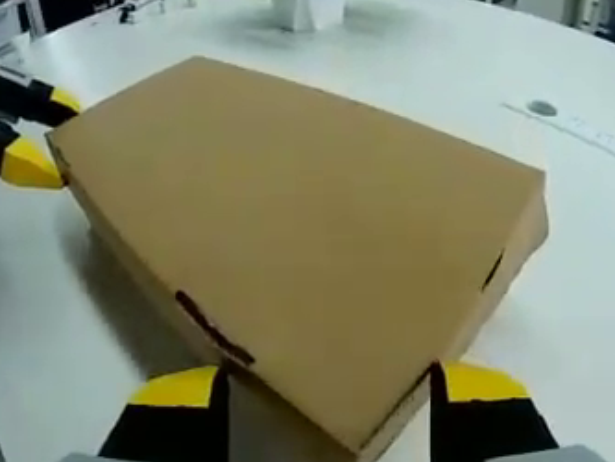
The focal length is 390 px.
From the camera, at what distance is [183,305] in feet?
0.401

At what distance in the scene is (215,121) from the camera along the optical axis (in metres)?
0.206

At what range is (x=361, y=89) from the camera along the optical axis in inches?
17.62

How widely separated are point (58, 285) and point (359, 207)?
24.7 centimetres

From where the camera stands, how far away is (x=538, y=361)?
187mm

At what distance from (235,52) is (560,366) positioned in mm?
622

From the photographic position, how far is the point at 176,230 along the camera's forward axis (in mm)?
147

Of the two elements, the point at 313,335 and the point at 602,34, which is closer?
the point at 313,335

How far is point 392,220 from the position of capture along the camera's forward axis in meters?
0.140

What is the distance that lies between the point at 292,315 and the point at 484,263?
2.63 inches

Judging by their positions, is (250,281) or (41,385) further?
(41,385)

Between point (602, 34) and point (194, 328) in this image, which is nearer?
point (194, 328)

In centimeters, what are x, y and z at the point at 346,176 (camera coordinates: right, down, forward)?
(1.6, -2.3, 16.1)

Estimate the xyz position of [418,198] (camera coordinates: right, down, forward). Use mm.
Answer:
(43, -12, 147)

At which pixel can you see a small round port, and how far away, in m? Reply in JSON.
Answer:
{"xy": [540, 108], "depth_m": 0.395}

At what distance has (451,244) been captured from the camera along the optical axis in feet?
0.423

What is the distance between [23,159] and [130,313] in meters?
0.123

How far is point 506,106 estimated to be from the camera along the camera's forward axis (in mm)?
401
